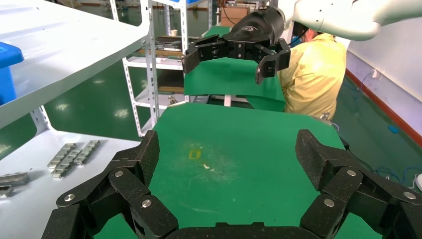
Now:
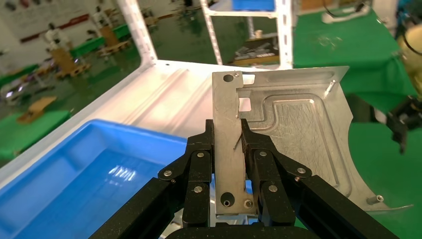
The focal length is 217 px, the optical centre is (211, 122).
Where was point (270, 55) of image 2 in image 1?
[176, 50]
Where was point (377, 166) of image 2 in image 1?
[223, 139]
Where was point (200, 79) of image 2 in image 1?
[45, 19]
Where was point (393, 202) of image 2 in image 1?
[223, 168]
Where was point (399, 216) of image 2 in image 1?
[223, 178]
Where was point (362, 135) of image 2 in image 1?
[221, 115]
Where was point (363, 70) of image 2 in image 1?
[248, 74]
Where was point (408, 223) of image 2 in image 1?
[228, 183]
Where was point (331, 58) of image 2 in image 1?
[224, 58]
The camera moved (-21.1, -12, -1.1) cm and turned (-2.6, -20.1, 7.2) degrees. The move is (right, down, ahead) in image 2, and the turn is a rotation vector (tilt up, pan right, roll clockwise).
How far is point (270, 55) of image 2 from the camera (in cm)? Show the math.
Match in image 1: (176, 50)
Lens distortion: small
With the camera's turn undone = (176, 50) rotated by (2.6, 20.1, -7.2) degrees = (243, 39)
Parallax in x = 243 - 270 = -27 px
Pixels from centre = 243 - 211 = 32 px
Depth = (focal length · move right - pixels from centre · move ahead) / parallax = (217 · (-21.1) - 32 · (-1.1)) / (-27) = (-4578.7 - (-35.2)) / (-27) = -4543.5 / (-27) = 168.3 cm
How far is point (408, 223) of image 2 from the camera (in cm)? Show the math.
Match in image 1: (228, 183)
Lens distortion: small
With the camera's turn undone = (228, 183) rotated by (2.6, 20.1, -7.2) degrees = (317, 170)
Parallax in x = 317 - 408 = -91 px
Pixels from centre = 317 - 211 = 106 px
Depth = (focal length · move right - pixels from centre · move ahead) / parallax = (217 · (-21.1) - 106 · (-1.1)) / (-91) = (-4578.7 - (-116.6)) / (-91) = -4462.1 / (-91) = 49.0 cm
